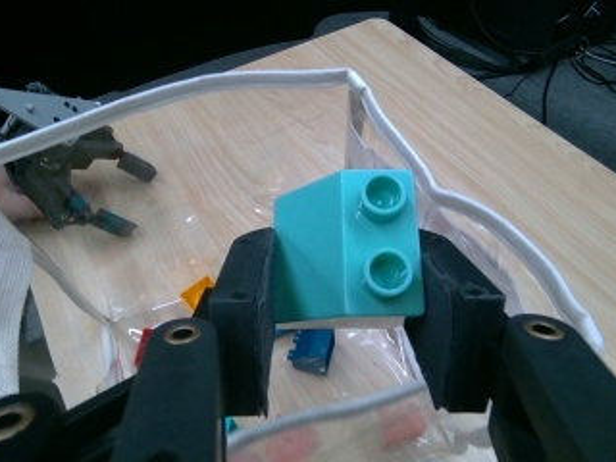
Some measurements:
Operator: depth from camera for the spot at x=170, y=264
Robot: 41.2 cm
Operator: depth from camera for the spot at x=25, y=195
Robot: 38.5 cm
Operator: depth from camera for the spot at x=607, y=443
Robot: 4.8 cm
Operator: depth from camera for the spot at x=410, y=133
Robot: 51.8 cm
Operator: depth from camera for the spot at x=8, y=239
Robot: 23.3 cm
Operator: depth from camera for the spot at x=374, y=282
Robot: 8.5 cm
